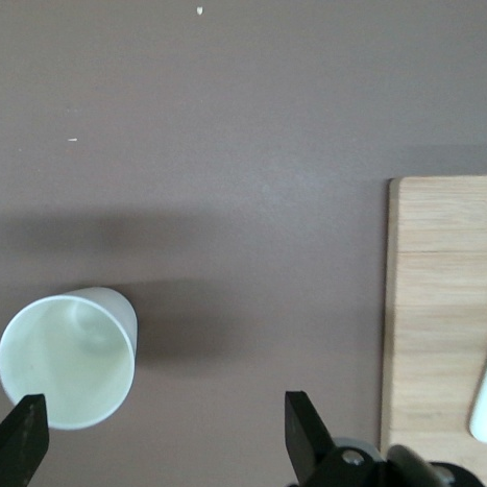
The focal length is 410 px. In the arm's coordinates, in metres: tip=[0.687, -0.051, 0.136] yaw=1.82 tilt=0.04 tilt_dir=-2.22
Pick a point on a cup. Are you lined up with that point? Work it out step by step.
Cup: at (63, 327)
Spot straight below the gripper: (180, 317)
Offset right in the picture ≈ -0.082 m
Offset up in the picture ≈ -0.004 m
Picture right, in the arm's axes = (cos(yaw), sin(yaw)) = (cos(1.82), sin(1.82)) = (-0.247, 0.969)
Picture up, in the arm's axes = (-sin(yaw), cos(yaw)) = (-0.969, -0.247)
Move = offset right * picture right + offset up * picture up = -0.082 * (-0.247, 0.969) + (-0.004) * (-0.969, -0.247) = (0.024, -0.078) m
New position = tip + move = (0.687, -0.051) + (0.024, -0.078) = (0.711, -0.129) m
Distance to move = sqrt(0.024^2 + (-0.078)^2) = 0.082 m
Lined up (within 0.02 m)? 0.082 >= 0.02, so no
